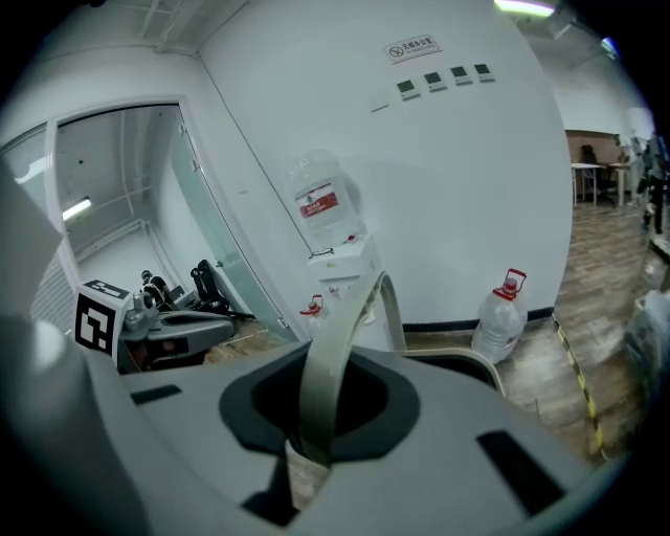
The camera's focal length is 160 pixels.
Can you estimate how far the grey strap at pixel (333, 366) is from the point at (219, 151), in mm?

1300 mm

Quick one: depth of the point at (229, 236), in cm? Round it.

92 cm

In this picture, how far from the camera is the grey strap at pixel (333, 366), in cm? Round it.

7 cm

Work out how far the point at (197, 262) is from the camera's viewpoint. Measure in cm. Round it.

216 cm

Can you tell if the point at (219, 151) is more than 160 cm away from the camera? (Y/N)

N

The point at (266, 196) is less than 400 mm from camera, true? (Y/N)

N

